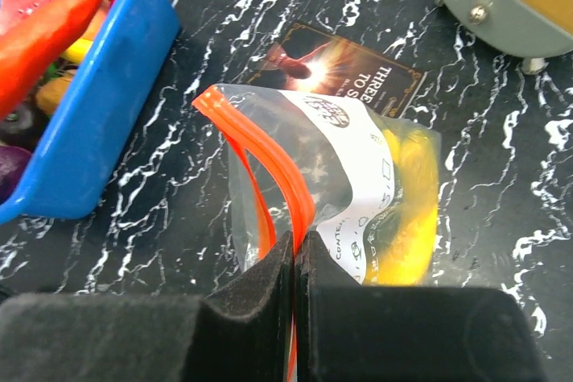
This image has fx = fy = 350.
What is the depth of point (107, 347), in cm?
3.0
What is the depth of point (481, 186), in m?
0.40
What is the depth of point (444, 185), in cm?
41.0
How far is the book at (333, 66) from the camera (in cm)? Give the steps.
Physical size ≈ 21.3 cm
Edges: (268, 51), (419, 86)
Size in the image = √((419 − 268)² + (86 − 51)²) = 155 px
Distance from the camera = focal length × physical size ÷ size in the image = 350 × 21.3 ÷ 155 = 48.1 cm
